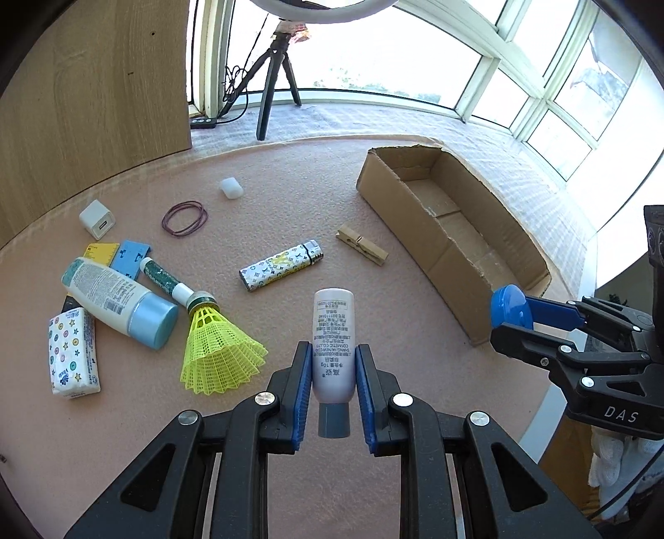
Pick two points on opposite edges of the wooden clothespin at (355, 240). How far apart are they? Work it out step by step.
True size ≈ 5.9 cm
Opposite edges: (338, 229), (385, 260)
Apparent size = sqrt((385 - 338)^2 + (260 - 229)^2) = 56 px
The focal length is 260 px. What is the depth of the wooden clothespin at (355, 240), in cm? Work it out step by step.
Distance = focal length * true size / apparent size = 260 * 5.9 / 56 = 27.4 cm
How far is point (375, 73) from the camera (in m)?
0.518
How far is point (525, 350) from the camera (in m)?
0.105
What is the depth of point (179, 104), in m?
0.250
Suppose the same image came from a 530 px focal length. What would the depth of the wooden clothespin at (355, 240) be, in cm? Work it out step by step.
Distance = focal length * true size / apparent size = 530 * 5.9 / 56 = 55.8 cm
